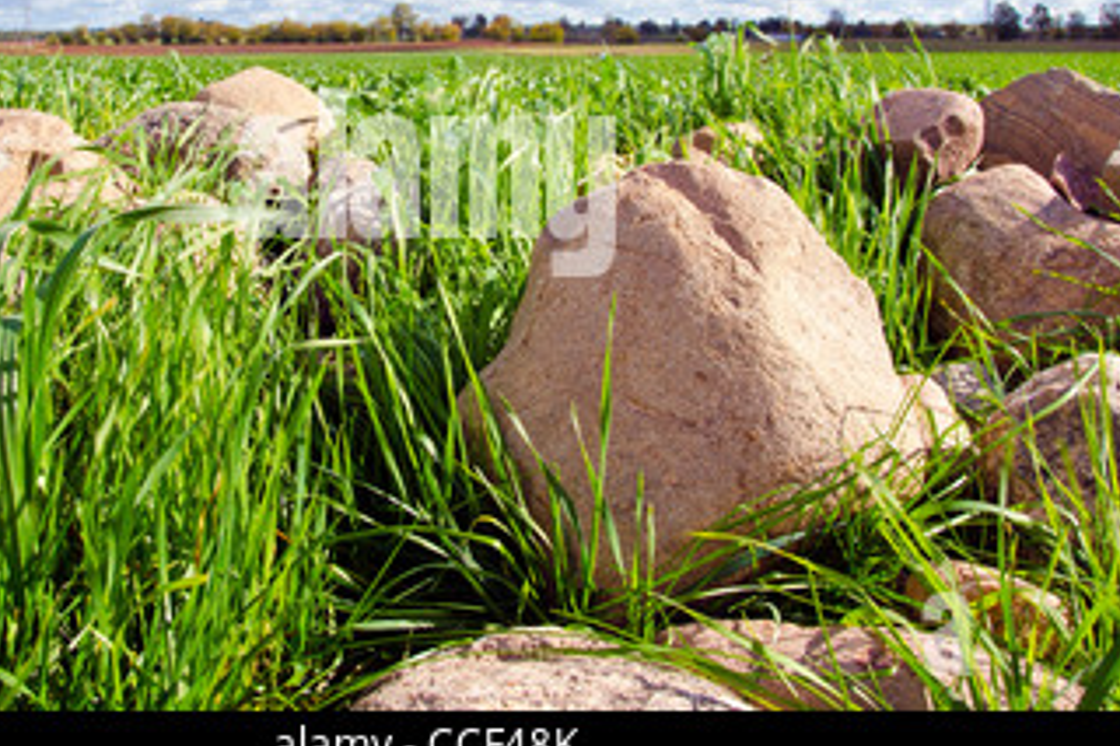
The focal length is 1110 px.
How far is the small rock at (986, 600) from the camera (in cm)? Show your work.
Edges: (903, 580), (1067, 629)
Real span ≈ 30.4 cm
Span in pixels = √((1067 − 903)² + (629 − 580)²) = 171 px
Depth = focal length × real span ÷ span in pixels = 1110 × 30.4 ÷ 171 = 197.3 cm
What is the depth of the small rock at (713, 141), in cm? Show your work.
Edges: (674, 144), (764, 137)
Real span ≈ 32.7 cm
Span in pixels = √((764 − 674)² + (144 − 137)²) = 90 px
Depth = focal length × real span ÷ span in pixels = 1110 × 32.7 ÷ 90 = 403.3 cm
